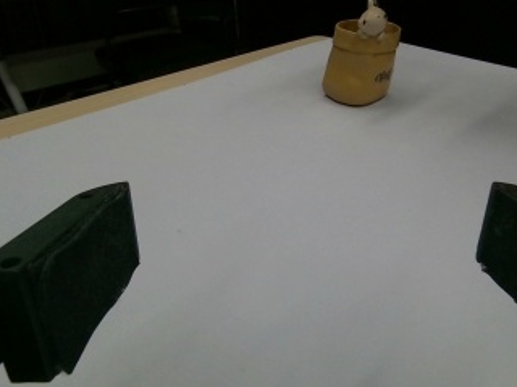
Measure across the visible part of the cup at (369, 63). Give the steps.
True span ≈ 7.4 cm
Edges: (328, 55), (393, 69)
Span in pixels = √((393 - 328)² + (69 - 55)²) = 66 px
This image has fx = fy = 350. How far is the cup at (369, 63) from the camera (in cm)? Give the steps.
Depth = focal length · true span / span in pixels = 350 · 7.4 / 66 = 39.2 cm
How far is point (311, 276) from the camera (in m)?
0.212
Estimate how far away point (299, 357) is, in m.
0.172
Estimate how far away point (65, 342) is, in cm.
6.3
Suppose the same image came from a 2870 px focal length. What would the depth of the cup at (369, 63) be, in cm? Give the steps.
Depth = focal length · true span / span in pixels = 2870 · 7.4 / 66 = 321.8 cm
